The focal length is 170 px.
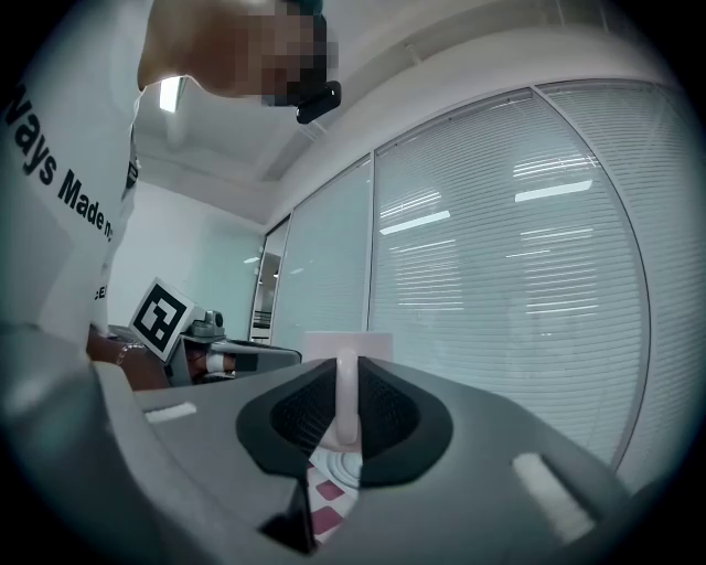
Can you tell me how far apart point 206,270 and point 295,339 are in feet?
6.666

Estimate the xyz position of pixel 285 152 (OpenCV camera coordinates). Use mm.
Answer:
(-1201, -2219, 2386)

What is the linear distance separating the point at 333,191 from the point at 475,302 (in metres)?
1.436

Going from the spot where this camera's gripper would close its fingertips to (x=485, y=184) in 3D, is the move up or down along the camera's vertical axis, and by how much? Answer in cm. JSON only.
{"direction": "up", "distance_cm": 48.8}

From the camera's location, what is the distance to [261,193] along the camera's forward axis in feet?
9.353

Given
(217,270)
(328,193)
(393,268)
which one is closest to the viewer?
(393,268)

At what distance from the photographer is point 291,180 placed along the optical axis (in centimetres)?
240.3

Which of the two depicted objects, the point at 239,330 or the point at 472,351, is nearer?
the point at 472,351

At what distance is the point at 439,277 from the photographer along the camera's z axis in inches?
26.88

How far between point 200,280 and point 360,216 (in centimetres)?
259.5

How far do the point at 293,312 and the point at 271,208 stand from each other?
2349mm

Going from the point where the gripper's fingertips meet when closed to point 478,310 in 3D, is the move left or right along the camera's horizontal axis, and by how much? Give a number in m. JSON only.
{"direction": "right", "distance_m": 0.481}

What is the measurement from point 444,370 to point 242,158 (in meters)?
3.996

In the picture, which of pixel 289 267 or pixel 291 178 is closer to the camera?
pixel 289 267

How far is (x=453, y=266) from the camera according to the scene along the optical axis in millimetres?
648

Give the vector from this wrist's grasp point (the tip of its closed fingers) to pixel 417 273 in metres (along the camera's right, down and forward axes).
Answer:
(0.310, -0.083, 0.656)

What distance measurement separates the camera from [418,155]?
0.885m

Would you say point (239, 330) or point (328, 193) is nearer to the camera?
point (328, 193)

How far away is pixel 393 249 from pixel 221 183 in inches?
133.88

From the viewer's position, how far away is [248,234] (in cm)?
259.4

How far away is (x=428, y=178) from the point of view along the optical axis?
811 mm

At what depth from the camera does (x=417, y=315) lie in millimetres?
717

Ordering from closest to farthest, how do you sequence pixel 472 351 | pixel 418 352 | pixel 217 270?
1. pixel 472 351
2. pixel 418 352
3. pixel 217 270

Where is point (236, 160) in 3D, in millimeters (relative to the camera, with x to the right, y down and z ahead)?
(-2220, -2255, 2370)

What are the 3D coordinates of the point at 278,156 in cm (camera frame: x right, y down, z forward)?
(-133.9, -219.7, 242.2)

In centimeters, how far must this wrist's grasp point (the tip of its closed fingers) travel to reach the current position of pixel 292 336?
145.9

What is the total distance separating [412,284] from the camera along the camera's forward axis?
30.37 inches
